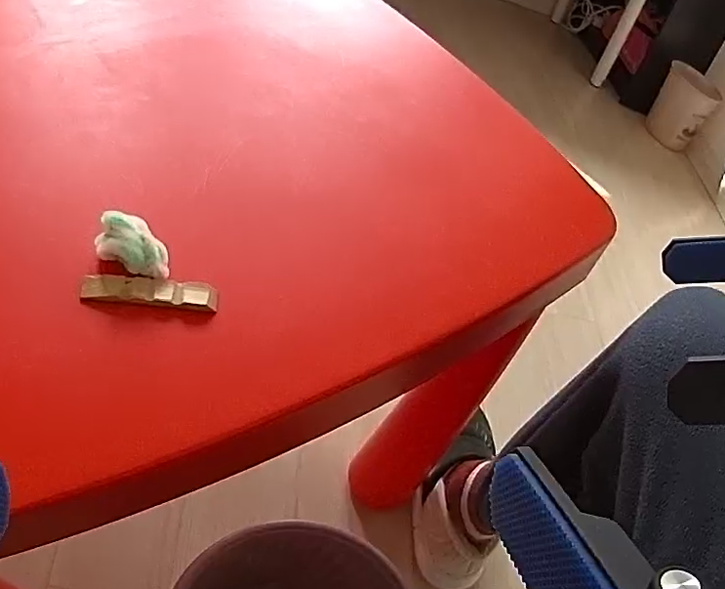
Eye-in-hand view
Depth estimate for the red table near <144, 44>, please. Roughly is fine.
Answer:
About 37 centimeters from the camera.
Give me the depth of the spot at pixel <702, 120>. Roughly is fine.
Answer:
Somewhere near 158 centimeters.
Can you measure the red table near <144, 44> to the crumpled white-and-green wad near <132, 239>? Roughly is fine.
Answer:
Close to 21 centimeters.
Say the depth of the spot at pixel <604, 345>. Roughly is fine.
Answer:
About 104 centimeters.
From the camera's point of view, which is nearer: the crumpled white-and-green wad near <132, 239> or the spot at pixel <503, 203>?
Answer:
The crumpled white-and-green wad near <132, 239> is closest.
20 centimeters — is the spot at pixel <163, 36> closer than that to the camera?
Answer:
No.
